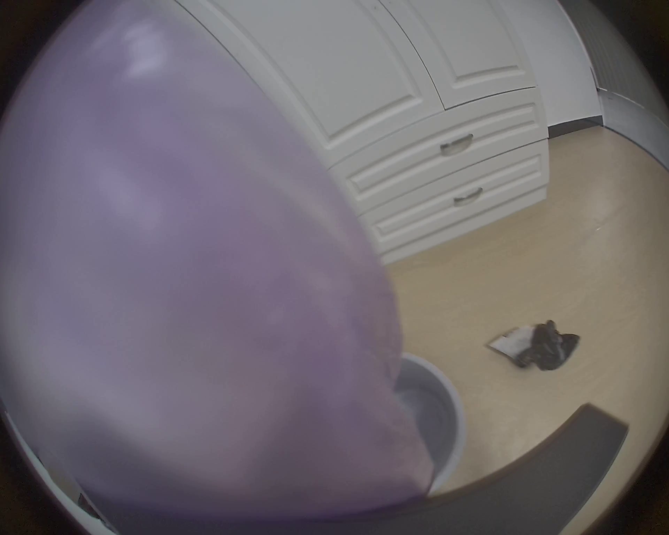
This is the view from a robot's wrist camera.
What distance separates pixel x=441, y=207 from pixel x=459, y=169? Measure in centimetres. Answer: 13.8
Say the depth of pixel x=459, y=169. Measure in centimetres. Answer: 44.5
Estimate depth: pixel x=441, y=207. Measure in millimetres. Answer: 539
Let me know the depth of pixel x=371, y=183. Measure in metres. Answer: 0.513
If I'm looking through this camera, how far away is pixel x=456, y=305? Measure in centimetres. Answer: 46.2
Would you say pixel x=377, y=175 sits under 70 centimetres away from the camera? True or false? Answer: True
